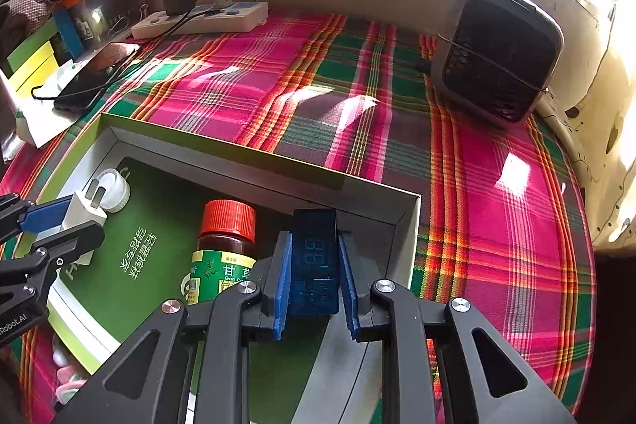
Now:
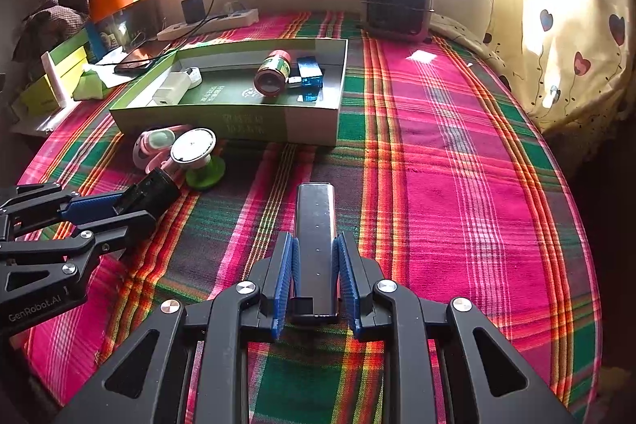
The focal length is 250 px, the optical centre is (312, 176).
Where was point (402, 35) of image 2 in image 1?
[491, 117]
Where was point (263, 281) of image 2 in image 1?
on the gripper
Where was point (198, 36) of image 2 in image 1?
[176, 40]
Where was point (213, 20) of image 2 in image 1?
[198, 17]
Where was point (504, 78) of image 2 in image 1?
[583, 192]
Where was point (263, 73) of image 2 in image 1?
hidden
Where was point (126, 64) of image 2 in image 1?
[70, 94]
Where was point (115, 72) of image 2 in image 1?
[55, 108]
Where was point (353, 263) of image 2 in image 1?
on the gripper
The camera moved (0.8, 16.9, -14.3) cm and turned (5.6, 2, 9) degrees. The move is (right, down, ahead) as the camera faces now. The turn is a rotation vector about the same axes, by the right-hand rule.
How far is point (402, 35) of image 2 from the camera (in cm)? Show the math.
Match in image 1: (491, 117)
Lens distortion: too large to triangulate
Estimated depth ≈ 35.1 cm
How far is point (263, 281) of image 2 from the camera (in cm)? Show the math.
Match in image 1: it moves with the camera, so can't triangulate
Estimated depth ≈ 8.4 cm
